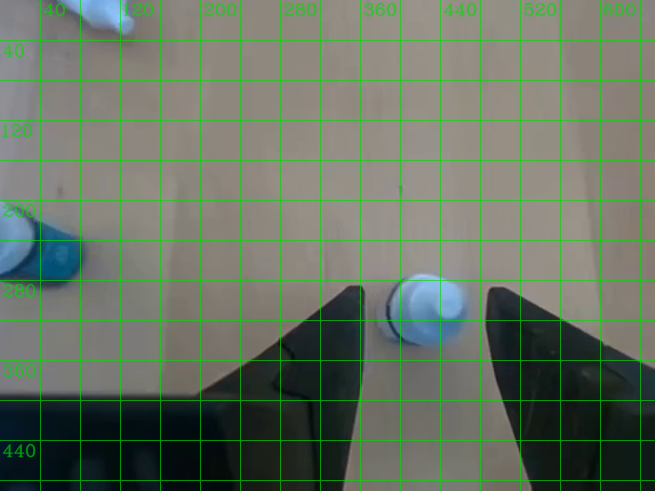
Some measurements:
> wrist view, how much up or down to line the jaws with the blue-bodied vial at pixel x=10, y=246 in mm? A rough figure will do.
Up by 21 millimeters.
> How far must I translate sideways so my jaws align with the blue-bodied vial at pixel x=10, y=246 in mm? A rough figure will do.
Left by 94 millimeters.
